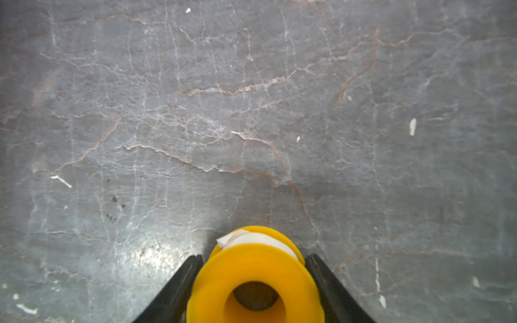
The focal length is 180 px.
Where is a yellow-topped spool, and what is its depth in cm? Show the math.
Pixel: (237, 265)
Edges: (198, 274), (309, 274)
Span in pixels = 309 − 198 = 111 px
Actual span ≈ 4.7 cm
Depth = focal length × actual span ÷ span in pixels = 180 × 4.7 ÷ 111 = 7.6 cm
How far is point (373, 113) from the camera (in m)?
0.101
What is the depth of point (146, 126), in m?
0.108
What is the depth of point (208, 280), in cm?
7.7
